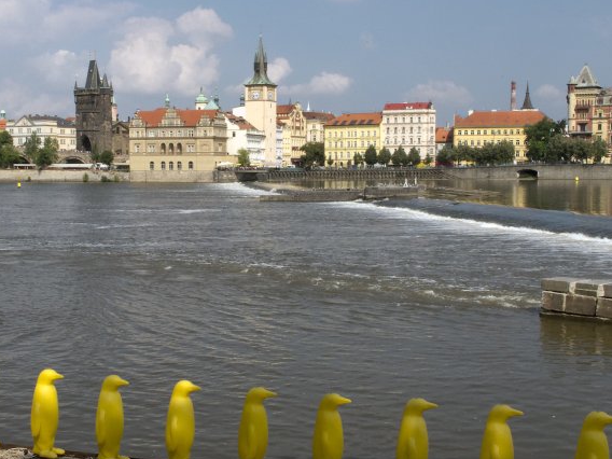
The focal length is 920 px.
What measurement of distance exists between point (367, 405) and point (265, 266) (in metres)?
20.9

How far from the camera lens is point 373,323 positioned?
2226cm

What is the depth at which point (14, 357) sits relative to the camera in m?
18.5

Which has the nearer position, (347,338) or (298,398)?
(298,398)

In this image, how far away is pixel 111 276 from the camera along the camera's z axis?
32935 millimetres

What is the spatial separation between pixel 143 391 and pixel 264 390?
706cm

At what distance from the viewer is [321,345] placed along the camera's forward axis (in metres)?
19.8

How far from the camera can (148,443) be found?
12.7m

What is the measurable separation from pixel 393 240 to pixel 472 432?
32.9 m

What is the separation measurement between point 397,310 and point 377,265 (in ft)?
35.7

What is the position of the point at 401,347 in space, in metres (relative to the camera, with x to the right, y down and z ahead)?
(1.98, 2.47, 19.32)

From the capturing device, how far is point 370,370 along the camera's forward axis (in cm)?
1724

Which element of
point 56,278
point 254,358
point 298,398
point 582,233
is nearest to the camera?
point 298,398

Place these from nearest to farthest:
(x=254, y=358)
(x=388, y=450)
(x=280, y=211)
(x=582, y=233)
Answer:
1. (x=388, y=450)
2. (x=254, y=358)
3. (x=582, y=233)
4. (x=280, y=211)

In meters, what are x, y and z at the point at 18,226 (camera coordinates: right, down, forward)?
(-19.30, -0.18, 60.73)

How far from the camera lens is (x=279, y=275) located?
32.6 metres

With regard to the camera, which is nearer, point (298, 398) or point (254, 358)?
point (298, 398)

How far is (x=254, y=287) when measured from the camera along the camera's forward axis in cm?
2949

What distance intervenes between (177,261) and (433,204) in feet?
143

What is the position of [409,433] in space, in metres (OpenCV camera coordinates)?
(0.96, 1.89, 8.55)

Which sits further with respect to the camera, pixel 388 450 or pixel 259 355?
pixel 259 355

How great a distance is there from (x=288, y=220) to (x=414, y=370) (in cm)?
4840

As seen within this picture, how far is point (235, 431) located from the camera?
43.4 ft
